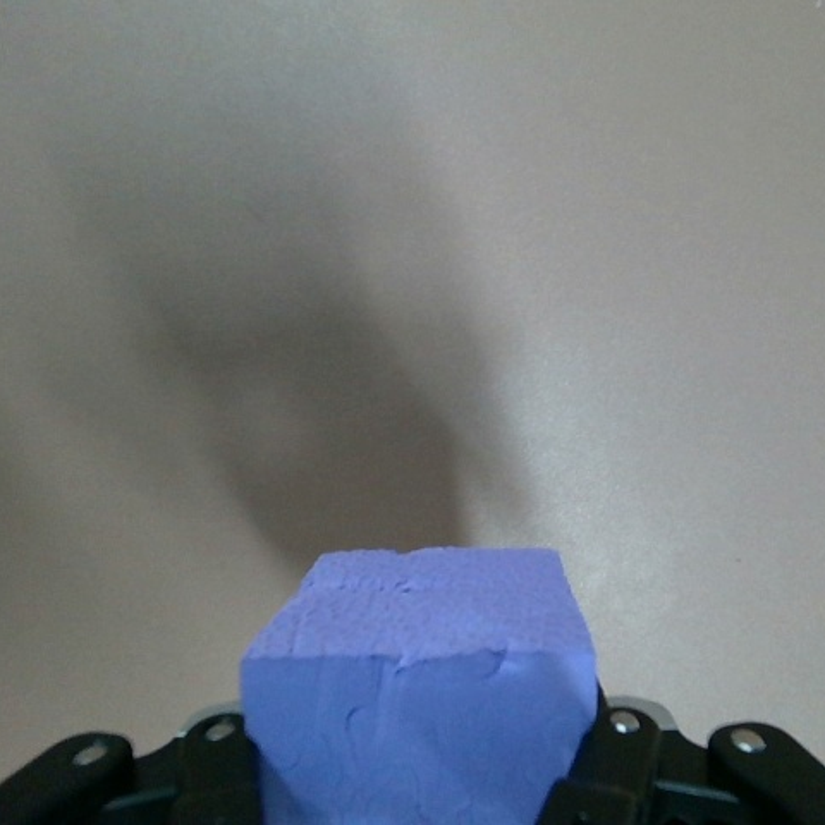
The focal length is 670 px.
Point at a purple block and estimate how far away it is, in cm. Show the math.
Position in the image: (420, 688)
Edges: (243, 686), (595, 686)
Span in pixels = 595 - 243 = 352 px
True span: about 5.9 cm
Depth = focal length * true span / span in pixels = 670 * 5.9 / 352 = 11.2 cm
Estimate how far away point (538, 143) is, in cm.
23.3
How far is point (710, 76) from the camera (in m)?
0.23
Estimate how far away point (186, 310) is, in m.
0.23
